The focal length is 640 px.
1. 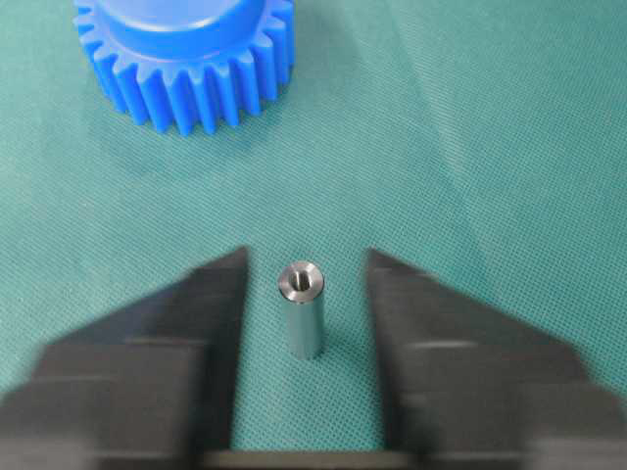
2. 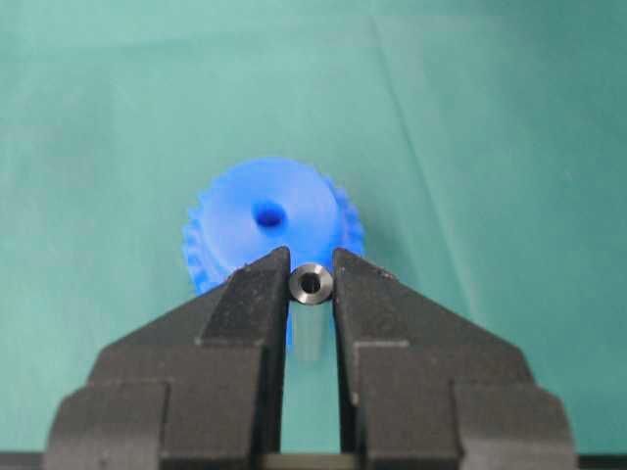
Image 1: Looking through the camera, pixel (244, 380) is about 0.197 meters away.
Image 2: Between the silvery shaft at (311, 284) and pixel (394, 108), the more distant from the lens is pixel (394, 108).
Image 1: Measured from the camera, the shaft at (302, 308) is 0.163 meters away.
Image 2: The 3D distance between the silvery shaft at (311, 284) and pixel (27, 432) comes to 0.182 meters.
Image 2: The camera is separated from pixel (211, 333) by 0.099 meters.
